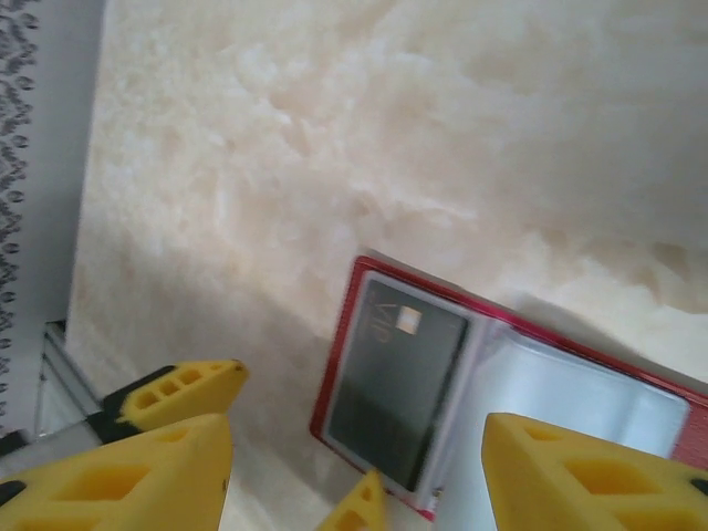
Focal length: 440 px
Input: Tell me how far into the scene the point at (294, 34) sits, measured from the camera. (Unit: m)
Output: 0.252 m
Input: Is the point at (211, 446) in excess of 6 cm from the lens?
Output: yes
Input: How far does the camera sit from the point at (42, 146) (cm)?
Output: 46.1 cm
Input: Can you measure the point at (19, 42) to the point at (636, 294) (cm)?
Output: 55.8 cm
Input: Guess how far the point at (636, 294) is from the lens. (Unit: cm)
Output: 14.9 cm
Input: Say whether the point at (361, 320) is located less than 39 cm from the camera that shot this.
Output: yes
